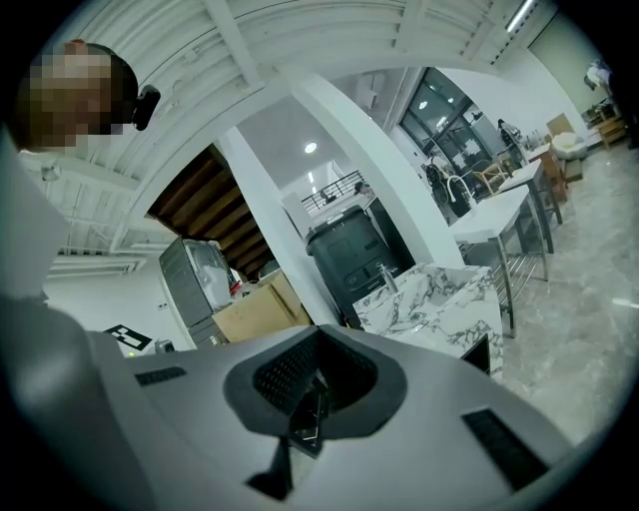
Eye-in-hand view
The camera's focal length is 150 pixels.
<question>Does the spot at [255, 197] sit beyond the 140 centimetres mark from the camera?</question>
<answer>no</answer>
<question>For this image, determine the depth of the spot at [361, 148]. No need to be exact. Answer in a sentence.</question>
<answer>Looking through the camera, the spot at [361, 148] is about 32 inches away.</answer>
